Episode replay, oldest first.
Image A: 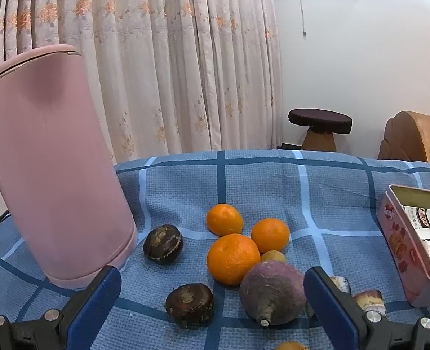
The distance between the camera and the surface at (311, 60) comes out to 204.4 cm.
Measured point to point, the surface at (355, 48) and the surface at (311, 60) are 54.7 cm apart.
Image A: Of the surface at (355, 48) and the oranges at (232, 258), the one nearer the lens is the oranges at (232, 258).
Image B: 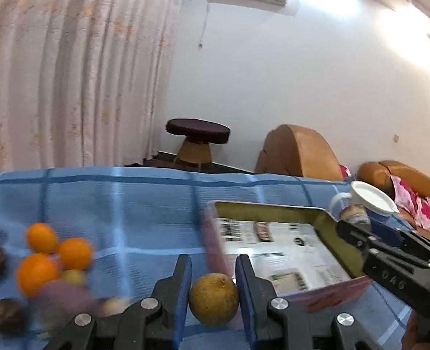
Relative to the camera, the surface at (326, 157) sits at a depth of 122.4 cm.
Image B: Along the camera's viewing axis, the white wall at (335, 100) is 216.1 cm out.
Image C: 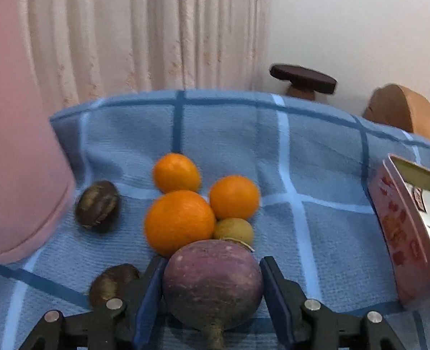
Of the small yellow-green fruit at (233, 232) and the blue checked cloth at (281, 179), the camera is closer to the small yellow-green fruit.
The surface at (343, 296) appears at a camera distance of 11.4 cm.
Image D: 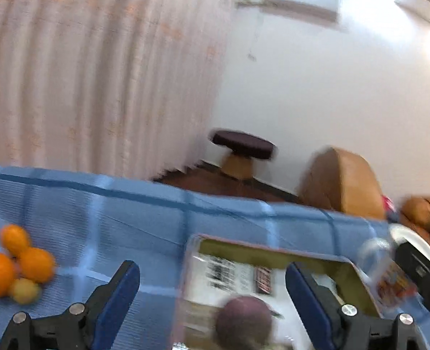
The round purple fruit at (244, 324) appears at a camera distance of 13.3 cm.
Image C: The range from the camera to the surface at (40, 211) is 13.9 cm.
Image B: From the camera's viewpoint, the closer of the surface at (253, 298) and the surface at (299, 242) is the surface at (253, 298).
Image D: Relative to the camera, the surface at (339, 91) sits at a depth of 194.1 cm.
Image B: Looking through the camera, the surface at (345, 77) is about 204.2 cm away.
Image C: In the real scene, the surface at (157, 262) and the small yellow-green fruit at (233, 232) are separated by 5.6 cm, point to point.
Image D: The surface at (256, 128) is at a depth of 242.4 cm.
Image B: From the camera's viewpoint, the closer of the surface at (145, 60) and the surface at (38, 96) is the surface at (38, 96).
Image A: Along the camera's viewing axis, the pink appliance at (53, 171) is 14.6 cm out.
